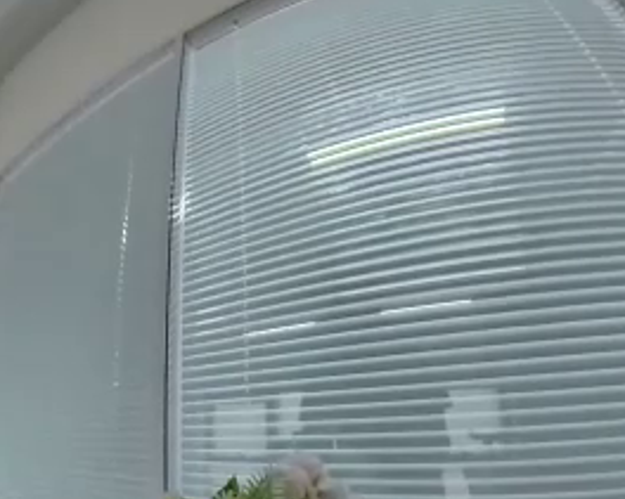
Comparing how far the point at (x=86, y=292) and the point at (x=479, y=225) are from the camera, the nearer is the point at (x=479, y=225).
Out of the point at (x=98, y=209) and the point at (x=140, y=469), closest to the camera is the point at (x=140, y=469).
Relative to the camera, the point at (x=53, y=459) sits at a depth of 0.60m.
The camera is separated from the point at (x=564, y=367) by 0.42m.
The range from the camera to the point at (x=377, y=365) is 0.50m.
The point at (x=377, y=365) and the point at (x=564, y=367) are 0.26m apart.
